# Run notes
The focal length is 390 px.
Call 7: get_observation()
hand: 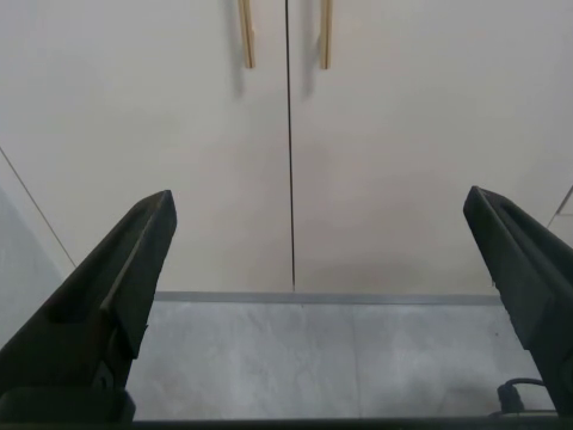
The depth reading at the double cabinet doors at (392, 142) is 0.510 m.
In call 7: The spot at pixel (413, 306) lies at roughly 0.826 m from the camera.
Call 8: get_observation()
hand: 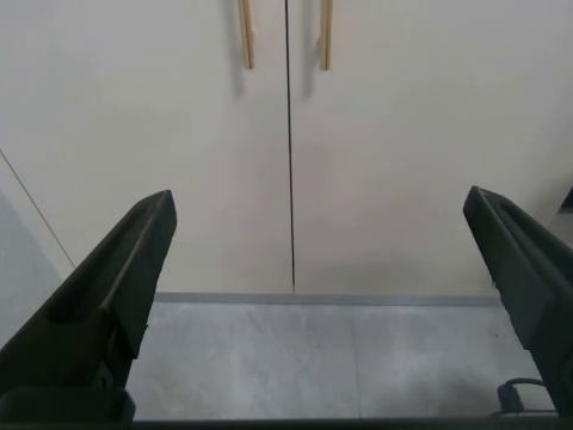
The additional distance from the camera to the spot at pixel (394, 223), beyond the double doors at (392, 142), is 0.100 m.
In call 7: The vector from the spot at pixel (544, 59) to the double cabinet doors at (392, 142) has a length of 0.191 m.
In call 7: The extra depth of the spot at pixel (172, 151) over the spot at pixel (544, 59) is 0.102 m.
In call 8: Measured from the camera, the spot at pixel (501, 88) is 0.453 m away.
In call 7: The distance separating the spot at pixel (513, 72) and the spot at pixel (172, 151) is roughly 0.434 m.
